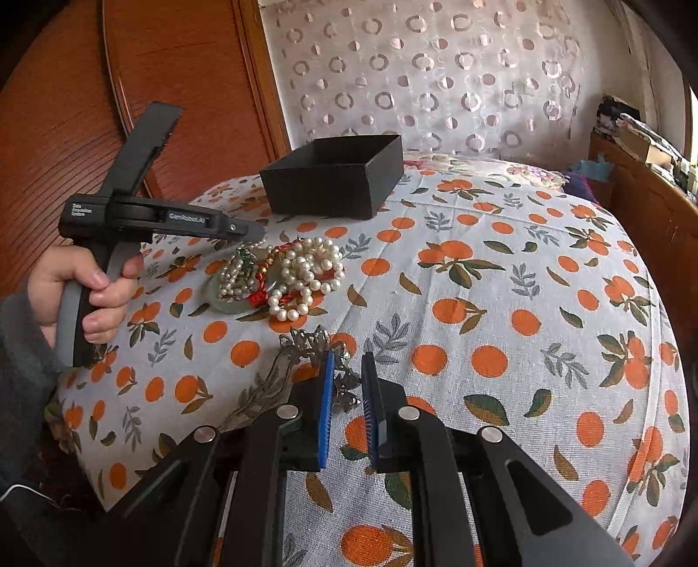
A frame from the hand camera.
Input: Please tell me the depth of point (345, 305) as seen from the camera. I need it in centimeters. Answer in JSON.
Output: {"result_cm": 17.8}
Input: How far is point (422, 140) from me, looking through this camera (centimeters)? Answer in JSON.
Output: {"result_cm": 174.6}
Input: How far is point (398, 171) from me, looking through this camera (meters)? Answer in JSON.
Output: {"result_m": 0.299}
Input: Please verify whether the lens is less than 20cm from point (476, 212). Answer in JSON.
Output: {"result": false}
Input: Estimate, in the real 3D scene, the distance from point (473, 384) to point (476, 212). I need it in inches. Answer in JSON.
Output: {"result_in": 7.2}
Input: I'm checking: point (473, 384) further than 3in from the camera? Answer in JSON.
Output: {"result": true}
